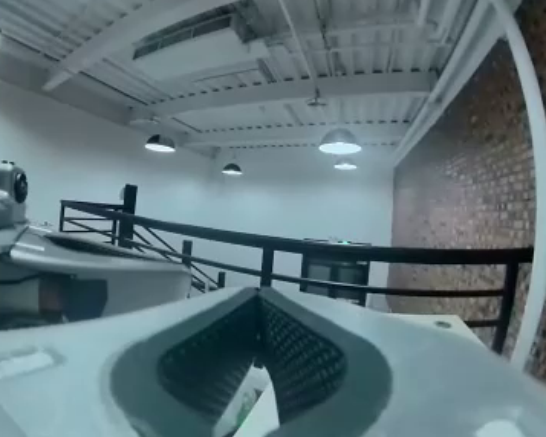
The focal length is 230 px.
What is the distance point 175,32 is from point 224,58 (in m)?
0.625

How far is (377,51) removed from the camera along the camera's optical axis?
2.205m

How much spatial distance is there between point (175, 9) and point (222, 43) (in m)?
0.575

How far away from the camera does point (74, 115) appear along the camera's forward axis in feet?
10.561

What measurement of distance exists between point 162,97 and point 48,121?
2.219 m

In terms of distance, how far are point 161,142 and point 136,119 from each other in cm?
134.8

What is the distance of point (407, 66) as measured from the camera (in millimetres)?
2409

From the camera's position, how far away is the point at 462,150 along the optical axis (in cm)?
197.9

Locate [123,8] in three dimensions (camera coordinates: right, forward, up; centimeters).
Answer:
(-155.5, 147.7, 209.3)

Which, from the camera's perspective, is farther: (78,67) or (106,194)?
(106,194)

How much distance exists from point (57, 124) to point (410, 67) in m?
5.887

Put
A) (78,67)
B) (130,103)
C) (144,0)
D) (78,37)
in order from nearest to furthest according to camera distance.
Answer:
(144,0), (78,37), (78,67), (130,103)

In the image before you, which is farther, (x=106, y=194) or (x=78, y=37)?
(x=106, y=194)

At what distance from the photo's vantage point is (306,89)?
2.974 metres

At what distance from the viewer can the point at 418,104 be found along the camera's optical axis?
136.54 inches

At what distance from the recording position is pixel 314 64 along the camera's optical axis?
2641 millimetres

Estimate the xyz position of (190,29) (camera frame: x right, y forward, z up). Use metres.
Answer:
(-0.834, 1.752, 1.876)

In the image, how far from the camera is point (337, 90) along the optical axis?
2.847 m

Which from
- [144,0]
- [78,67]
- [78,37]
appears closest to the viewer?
[144,0]

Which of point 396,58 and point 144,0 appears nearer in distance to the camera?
point 144,0

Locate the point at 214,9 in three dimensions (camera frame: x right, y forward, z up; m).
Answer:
(-0.557, 1.629, 2.000)

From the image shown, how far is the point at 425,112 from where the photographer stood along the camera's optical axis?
272.8cm

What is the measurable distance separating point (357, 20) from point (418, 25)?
2.130 ft
